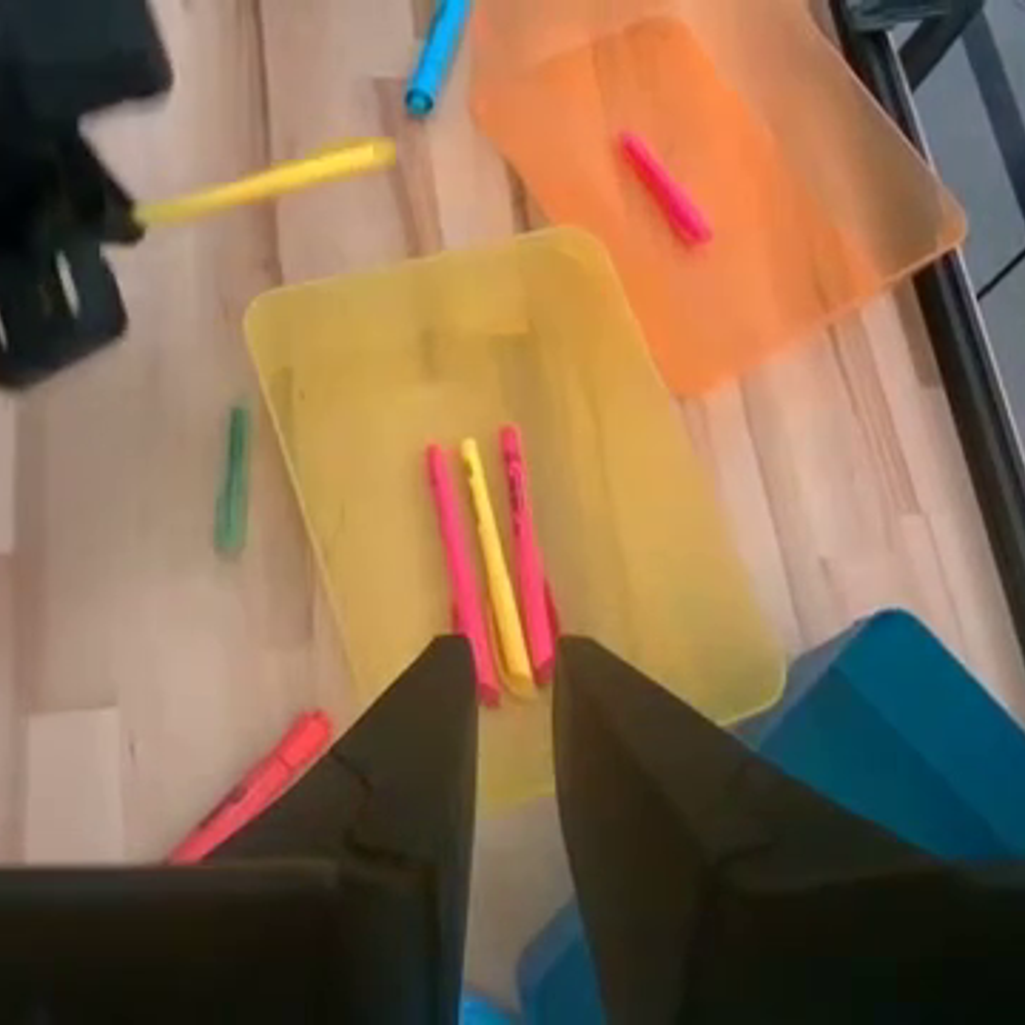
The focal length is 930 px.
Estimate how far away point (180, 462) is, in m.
0.470
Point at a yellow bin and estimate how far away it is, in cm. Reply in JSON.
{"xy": [445, 345], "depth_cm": 51.2}
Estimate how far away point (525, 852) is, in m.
0.439
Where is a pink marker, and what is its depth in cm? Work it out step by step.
Position in the image: (673, 197)
Opposite edges: (628, 131), (702, 243)
Size in pixels = √((702 - 628)² + (243 - 131)²) = 134 px
True size ≈ 8.4 cm
Depth = focal length · true size / size in pixels = 930 · 8.4 / 134 = 58.3 cm
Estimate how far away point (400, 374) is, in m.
0.503
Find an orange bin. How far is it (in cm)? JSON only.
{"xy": [716, 75], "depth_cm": 59.8}
